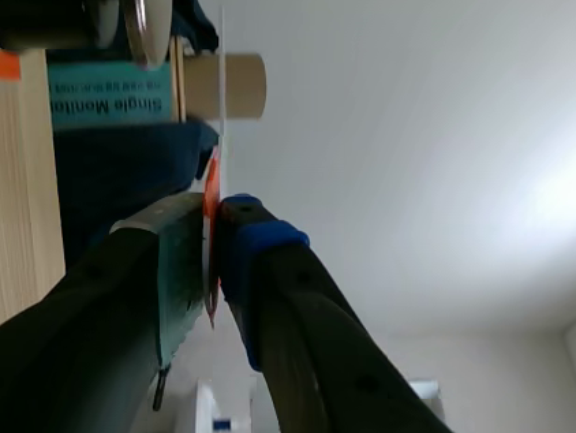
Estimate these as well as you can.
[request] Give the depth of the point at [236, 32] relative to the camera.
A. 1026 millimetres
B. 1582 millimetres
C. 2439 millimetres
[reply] A
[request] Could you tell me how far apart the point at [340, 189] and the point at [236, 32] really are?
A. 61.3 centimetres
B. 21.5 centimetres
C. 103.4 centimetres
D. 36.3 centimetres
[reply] A
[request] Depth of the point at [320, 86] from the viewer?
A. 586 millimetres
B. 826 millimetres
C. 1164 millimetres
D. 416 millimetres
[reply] C
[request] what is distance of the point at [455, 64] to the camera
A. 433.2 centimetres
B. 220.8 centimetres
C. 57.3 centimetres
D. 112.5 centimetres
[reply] D
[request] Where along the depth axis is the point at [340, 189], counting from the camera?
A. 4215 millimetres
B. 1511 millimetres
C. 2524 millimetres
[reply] B
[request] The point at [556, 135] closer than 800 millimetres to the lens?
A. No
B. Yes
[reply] A
